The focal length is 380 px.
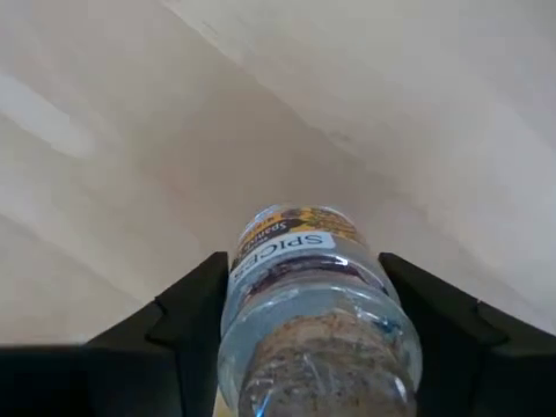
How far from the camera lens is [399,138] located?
0.435 ft

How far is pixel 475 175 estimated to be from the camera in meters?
0.138

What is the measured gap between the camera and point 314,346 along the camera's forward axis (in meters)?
0.062

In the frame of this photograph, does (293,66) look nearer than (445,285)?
No

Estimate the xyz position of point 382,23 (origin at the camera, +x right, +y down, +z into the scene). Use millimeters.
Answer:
(33, -59, 120)

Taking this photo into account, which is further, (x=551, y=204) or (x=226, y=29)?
(x=551, y=204)

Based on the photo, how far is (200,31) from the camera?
118 millimetres

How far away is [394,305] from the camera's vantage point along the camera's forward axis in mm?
73

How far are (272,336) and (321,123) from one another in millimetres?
83

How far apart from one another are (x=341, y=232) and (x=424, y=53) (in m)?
0.072

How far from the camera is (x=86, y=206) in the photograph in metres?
0.135

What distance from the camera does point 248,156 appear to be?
0.132 meters

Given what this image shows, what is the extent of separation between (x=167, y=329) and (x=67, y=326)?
0.114m

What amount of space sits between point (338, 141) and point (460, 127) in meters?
0.043

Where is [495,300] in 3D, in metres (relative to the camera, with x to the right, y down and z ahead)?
(0.090, 0.038, 0.156)

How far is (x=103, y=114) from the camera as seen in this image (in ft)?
0.410
